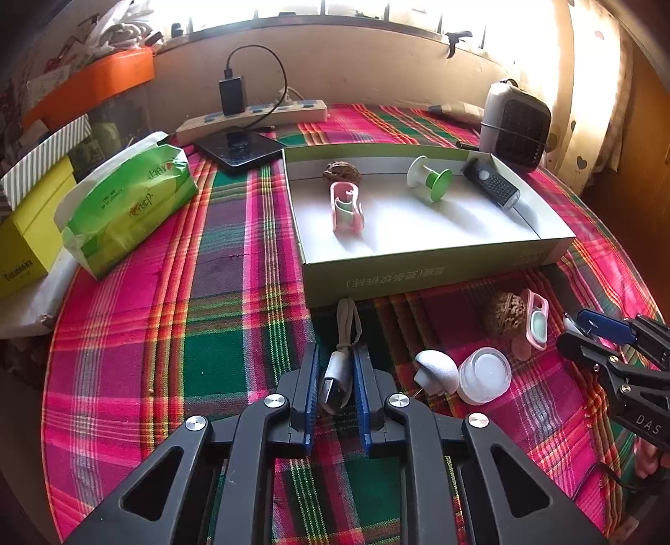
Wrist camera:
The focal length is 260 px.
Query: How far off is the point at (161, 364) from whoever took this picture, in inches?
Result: Looks like 4.7 inches.
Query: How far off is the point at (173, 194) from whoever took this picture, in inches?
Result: Looks like 7.2 inches.
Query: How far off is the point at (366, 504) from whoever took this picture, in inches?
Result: Looks like 3.3 inches.
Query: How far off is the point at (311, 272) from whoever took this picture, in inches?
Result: Looks like 4.7 inches.
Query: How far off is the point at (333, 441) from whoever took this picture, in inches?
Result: Looks like 4.0 inches.
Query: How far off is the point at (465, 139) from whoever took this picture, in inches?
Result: Looks like 14.6 inches.
